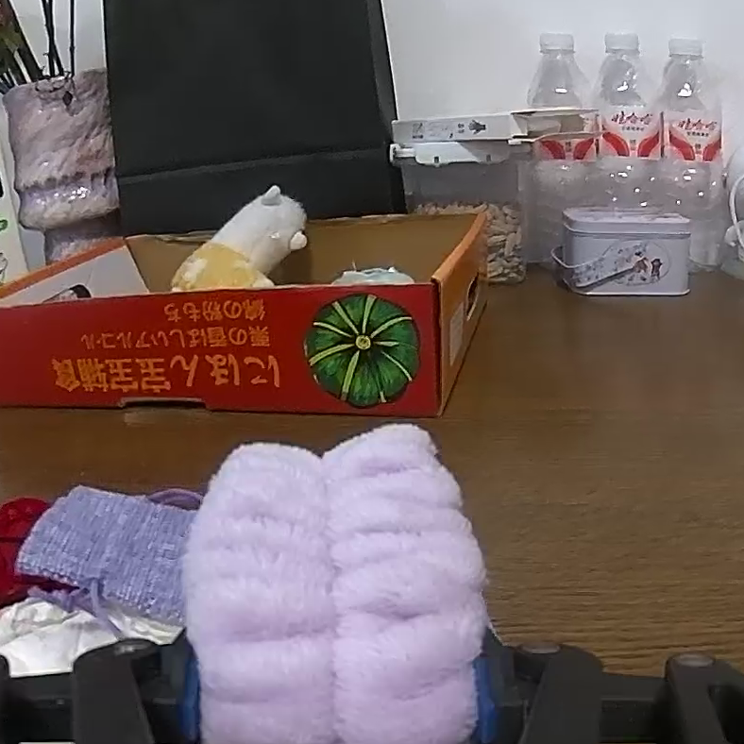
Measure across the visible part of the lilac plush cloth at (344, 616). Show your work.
Real span ~ 4.6 cm
Endpoints: (187, 624), (485, 610)
Span in the image = sqrt((485 - 187)**2 + (624 - 610)**2) = 298 px
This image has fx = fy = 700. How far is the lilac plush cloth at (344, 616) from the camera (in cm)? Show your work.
Depth = focal length * real span / span in the image = 700 * 4.6 / 298 = 10.8 cm
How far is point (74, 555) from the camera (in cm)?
18.3
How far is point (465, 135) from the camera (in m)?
0.511
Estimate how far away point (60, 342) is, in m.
0.397
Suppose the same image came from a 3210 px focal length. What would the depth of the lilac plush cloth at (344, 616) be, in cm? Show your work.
Depth = focal length * real span / span in the image = 3210 * 4.6 / 298 = 49.6 cm
